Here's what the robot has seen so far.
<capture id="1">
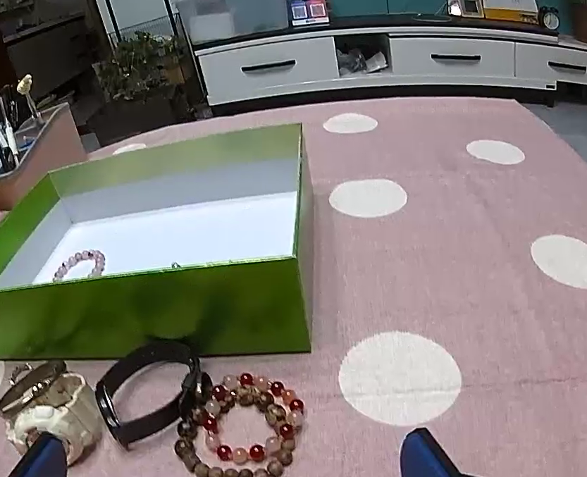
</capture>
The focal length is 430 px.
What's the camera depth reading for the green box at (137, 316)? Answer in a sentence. That's 24.9 cm.
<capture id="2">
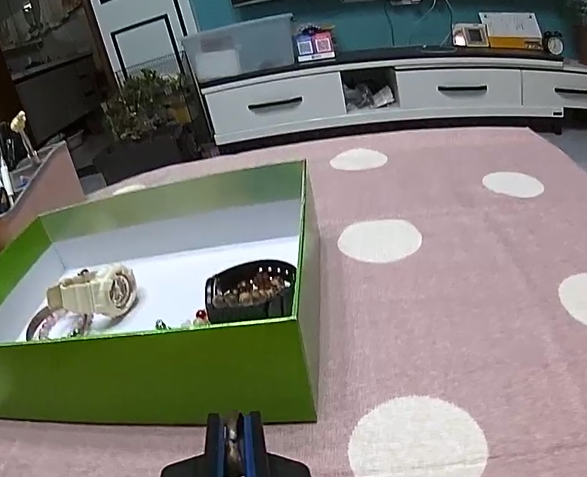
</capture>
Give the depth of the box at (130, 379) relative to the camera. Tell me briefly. About 20.9 cm.
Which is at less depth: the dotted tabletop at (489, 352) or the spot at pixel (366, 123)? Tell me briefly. The dotted tabletop at (489, 352), by the look of it.
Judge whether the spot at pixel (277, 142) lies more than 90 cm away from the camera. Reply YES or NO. YES.
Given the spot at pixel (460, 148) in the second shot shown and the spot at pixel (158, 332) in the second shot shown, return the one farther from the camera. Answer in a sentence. The spot at pixel (460, 148) in the second shot shown, it's more distant.
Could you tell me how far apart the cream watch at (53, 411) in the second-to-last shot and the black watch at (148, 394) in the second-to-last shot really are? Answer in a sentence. My estimate is 6.6 cm.
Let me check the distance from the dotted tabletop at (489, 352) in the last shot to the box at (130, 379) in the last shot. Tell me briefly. Just about 21.1 cm.
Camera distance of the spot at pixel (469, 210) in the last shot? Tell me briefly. 39.5 cm.
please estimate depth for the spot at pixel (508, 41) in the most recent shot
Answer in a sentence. It's roughly 183.2 cm from the lens.
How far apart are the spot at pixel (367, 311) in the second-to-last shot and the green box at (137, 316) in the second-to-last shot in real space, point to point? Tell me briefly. Somewhere around 15.0 cm.
